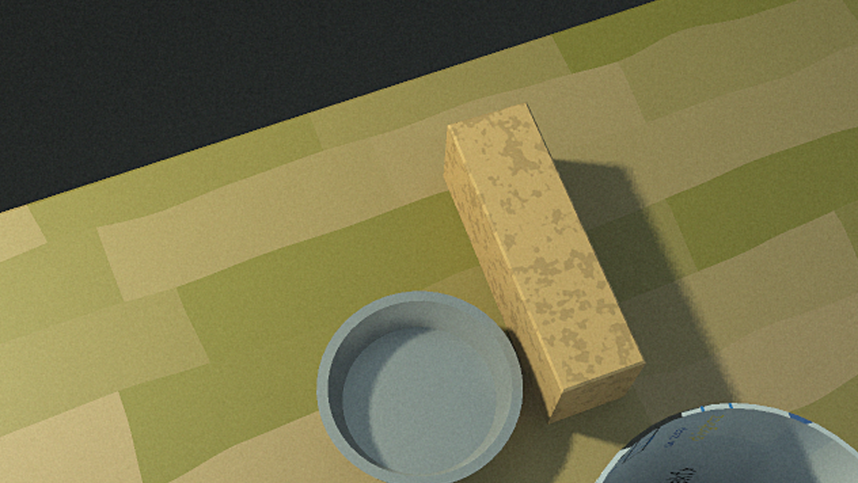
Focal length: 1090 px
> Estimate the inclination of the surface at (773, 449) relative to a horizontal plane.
88°
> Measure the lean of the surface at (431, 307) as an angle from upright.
16°
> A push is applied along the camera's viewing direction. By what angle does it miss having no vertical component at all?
65°
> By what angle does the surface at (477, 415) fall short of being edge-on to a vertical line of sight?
90°
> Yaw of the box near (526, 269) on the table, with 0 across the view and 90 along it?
70°
